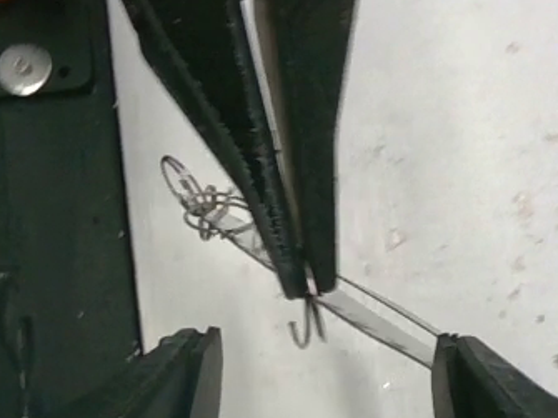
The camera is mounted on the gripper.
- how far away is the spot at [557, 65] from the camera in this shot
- I'd estimate 17.3 in.
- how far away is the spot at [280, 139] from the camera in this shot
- I'd estimate 5.9 in.
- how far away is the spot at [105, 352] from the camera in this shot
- I'd estimate 15.4 in.
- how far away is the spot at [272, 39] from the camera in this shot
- I'd estimate 5.6 in.
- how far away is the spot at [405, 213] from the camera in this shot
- I'd estimate 16.3 in.
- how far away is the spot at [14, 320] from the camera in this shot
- I'd estimate 15.5 in.
